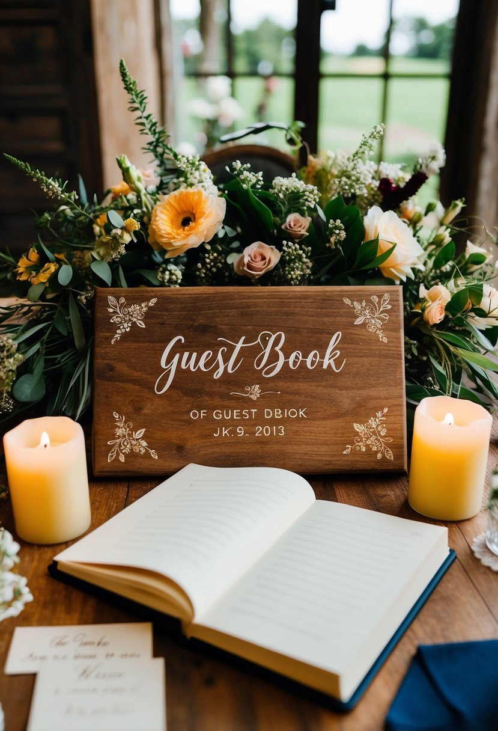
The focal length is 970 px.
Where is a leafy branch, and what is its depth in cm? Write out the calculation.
Pixel: (148, 124)
Endpoints: (121, 60), (170, 174)
Size in the image = √((170 - 121)² + (174 - 60)²) = 124 px
True size ≈ 13.9 cm
Distance = focal length · true size / size in the image = 970 · 13.9 / 124 = 108.7 cm
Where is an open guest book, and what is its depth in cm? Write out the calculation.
Pixel: (268, 572)
Endpoints: (78, 540), (420, 602)
Size in the image = √((420 - 78)² + (602 - 540)²) = 348 px
True size ≈ 27.8 cm
Distance = focal length · true size / size in the image = 970 · 27.8 / 348 = 77.5 cm
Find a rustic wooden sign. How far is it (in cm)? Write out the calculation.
Pixel: (249, 379)
Endpoints: (95, 381), (402, 379)
Size in the image = √((402 - 95)² + (381 - 379)²) = 307 px
True size ≈ 29.7 cm
Distance = focal length · true size / size in the image = 970 · 29.7 / 307 = 93.8 cm
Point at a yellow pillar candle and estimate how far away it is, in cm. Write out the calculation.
Pixel: (449, 457)
Endpoints: (443, 519), (453, 399)
Size in the image = √((453 - 443)² + (519 - 399)²) = 120 px
True size ≈ 10.7 cm
Distance = focal length · true size / size in the image = 970 · 10.7 / 120 = 86.5 cm
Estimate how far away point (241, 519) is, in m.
0.813
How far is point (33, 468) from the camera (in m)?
0.817
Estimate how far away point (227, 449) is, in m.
0.939
